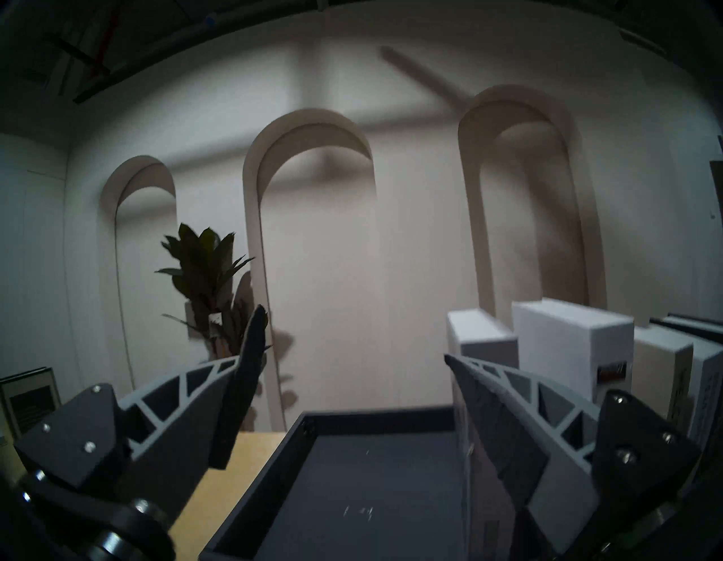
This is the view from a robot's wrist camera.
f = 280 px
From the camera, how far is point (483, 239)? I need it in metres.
1.66 m.
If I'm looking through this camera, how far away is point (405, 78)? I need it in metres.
1.50 m.
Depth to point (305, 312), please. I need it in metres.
1.79 m.
